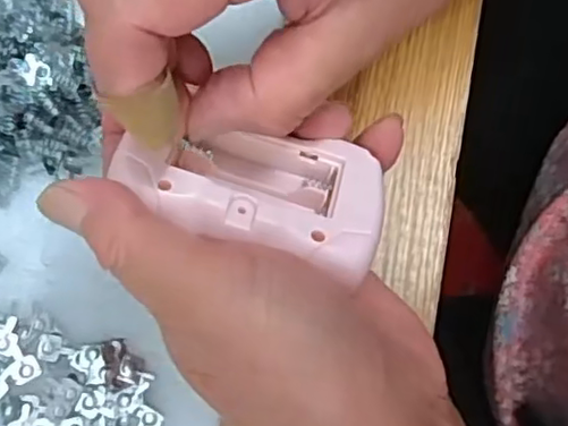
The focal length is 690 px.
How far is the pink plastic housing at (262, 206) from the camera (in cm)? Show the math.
Edge pixels: (121, 138), (382, 223)
True size ≈ 8.8 cm
Apparent size = √((382 − 121)² + (223 − 138)²) = 274 px
Depth = focal length × true size / apparent size = 690 × 8.8 / 274 = 22.2 cm
